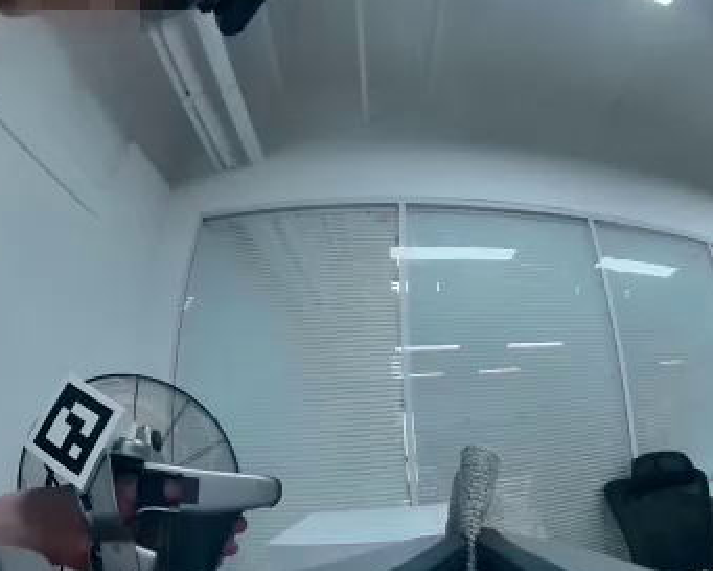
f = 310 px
(1) Tell me how far into the scene point (203, 523) sits, measured from the camera. Measure in m.
Solution: around 0.21 m
(2) Give me the range from the camera to point (527, 350). Measure in m.
Solution: around 1.26 m
(3) what is distance of point (419, 195) to the camera
Measure in m.
Solution: around 1.72 m
(4) What distance is point (312, 360) from the camera at? Measure in m.
Solution: around 1.39 m
(5) Give me the depth of point (396, 272). Measure in m.
Solution: around 1.52 m
(6) How far from the camera would you say point (233, 484) is? Measure in m.
Solution: around 0.21 m
